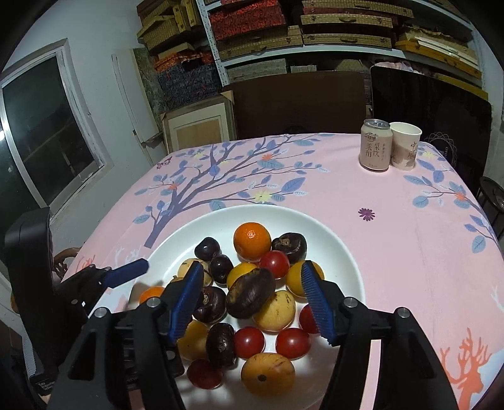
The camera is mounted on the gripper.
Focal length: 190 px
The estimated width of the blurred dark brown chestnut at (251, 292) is 1.2 in.
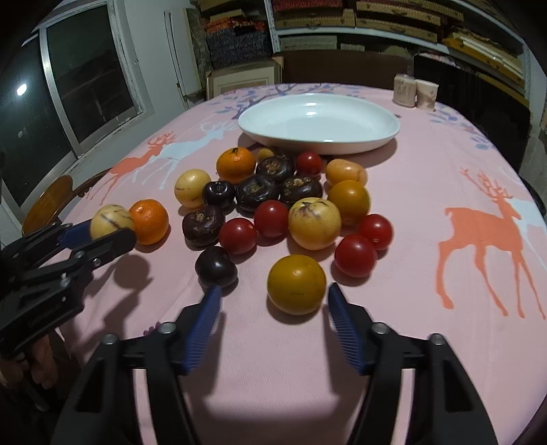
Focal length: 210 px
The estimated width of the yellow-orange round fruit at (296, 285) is 1.4 in.
